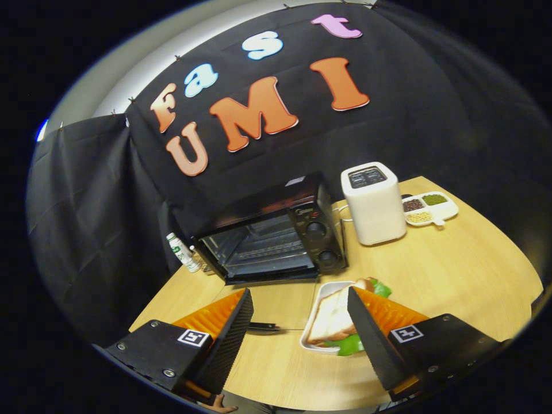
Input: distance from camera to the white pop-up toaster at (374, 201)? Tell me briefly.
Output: I'd say 32.8 cm.
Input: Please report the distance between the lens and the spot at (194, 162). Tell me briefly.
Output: Around 88.3 cm.
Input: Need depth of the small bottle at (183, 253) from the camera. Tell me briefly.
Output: Roughly 62.1 cm from the viewpoint.
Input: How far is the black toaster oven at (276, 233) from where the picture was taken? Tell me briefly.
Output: Depth: 53.8 cm.
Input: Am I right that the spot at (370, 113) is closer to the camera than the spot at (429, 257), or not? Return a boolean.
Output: false
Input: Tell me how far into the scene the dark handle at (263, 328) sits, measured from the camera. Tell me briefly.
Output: Somewhere near 27.2 cm.
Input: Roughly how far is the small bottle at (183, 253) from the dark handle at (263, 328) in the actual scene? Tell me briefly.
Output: Estimated: 47.6 cm.
